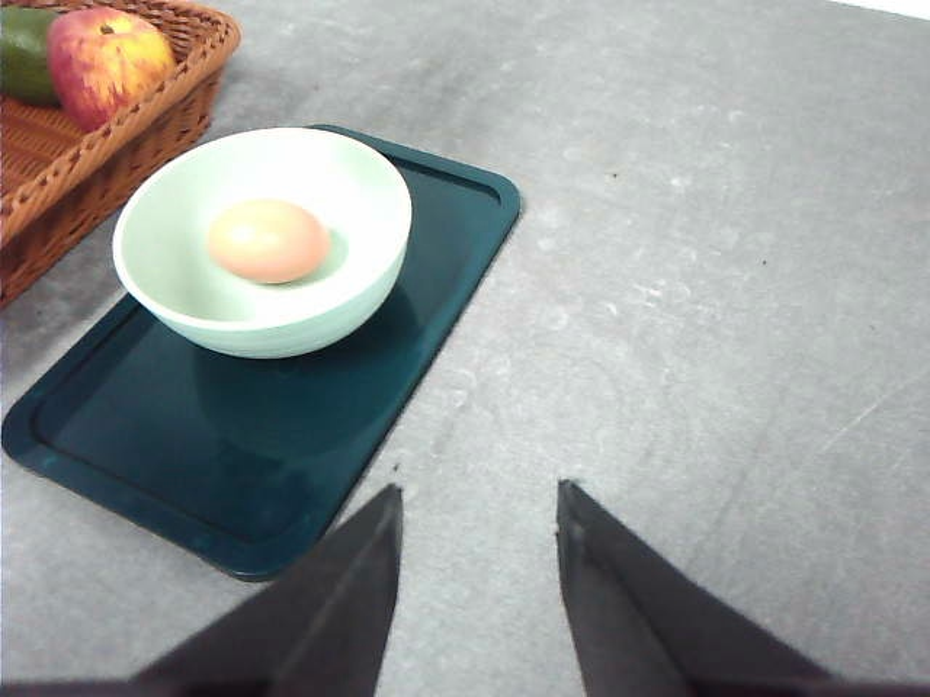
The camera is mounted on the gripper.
Suppose someone pokes the tray at x=230, y=456 so it slides left in the picture; does it go toward the centre or away from the centre of the frame?
Away from the centre
If you were aiming the camera, would you swing it left or right to put the red apple dead centre?
Left
If something struck the red apple on its left as seen in the photo, would the red apple move toward the middle or the edge of the frame?
The middle
